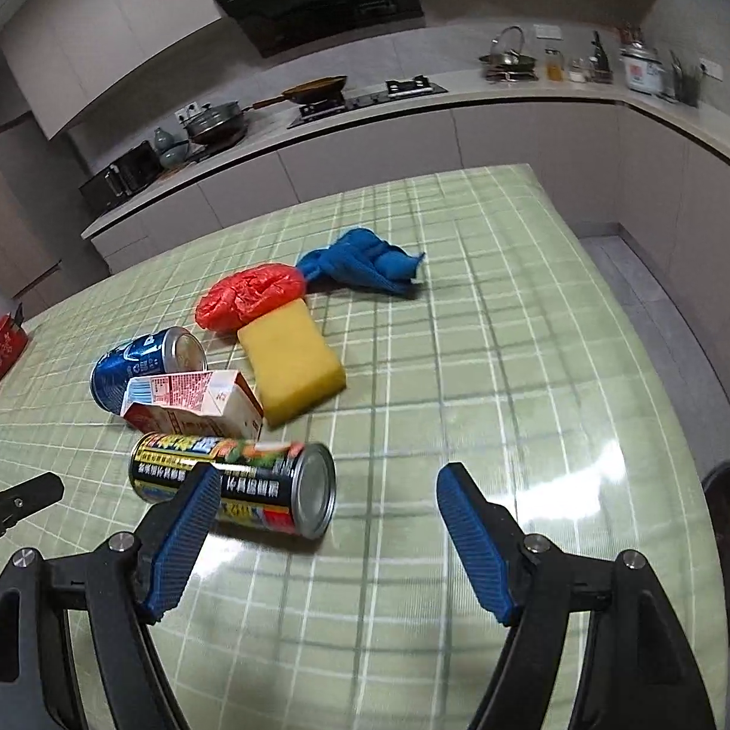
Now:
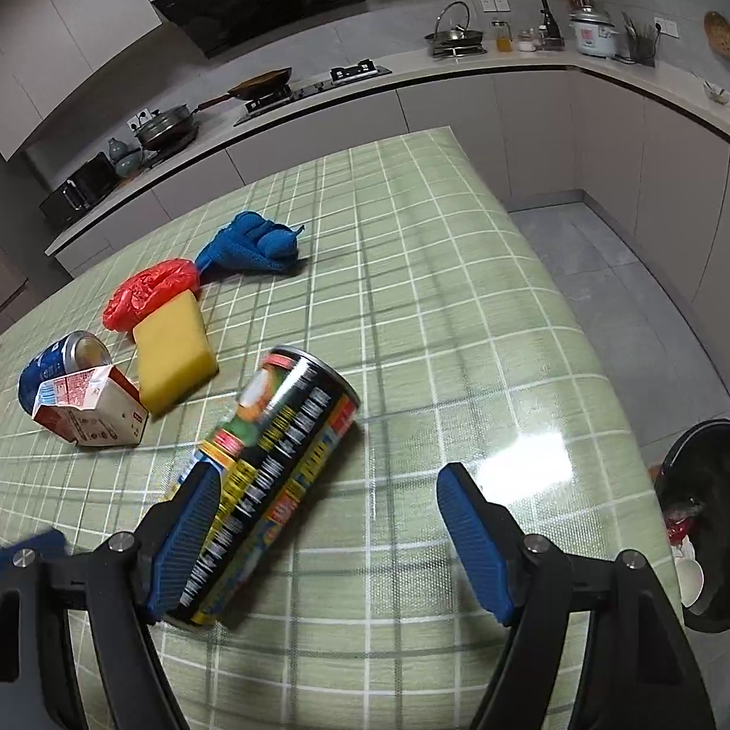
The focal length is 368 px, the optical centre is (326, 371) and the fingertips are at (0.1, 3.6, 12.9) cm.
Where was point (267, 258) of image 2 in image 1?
[388, 279]
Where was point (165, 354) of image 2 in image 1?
[289, 363]
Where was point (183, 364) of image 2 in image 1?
[314, 376]
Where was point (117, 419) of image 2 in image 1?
[239, 427]
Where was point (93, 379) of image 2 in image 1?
[212, 382]
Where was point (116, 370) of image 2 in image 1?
[239, 375]
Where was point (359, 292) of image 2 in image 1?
[481, 325]
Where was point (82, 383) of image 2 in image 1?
[195, 385]
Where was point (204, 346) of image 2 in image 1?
[335, 359]
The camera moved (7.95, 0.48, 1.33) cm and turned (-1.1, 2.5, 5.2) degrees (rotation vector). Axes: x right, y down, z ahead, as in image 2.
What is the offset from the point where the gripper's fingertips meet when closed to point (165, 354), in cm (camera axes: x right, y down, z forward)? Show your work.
Match in image 1: (289, 363)
Lens distortion: too large to triangulate
Estimated depth ≈ 25.3 cm
Right of the camera ≈ -11.9 cm
Down from the camera ≈ -1.2 cm
Offset = (right, down, depth) - fingertips = (-11.9, -1.2, 25.3) - (0.1, 3.6, 12.9) = (-12.0, -4.8, 12.4) cm
Between the fingers? no
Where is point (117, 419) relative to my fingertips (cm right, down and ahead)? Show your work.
Match in image 1: (239, 427)
Lens distortion: too large to triangulate
Estimated depth ≈ 22.2 cm
Right of the camera ≈ -14.4 cm
Down from the camera ≈ 3.3 cm
Offset = (right, down, depth) - fingertips = (-14.4, 3.3, 22.2) - (0.1, 3.6, 12.9) = (-14.5, -0.3, 9.3) cm
Between the fingers? no
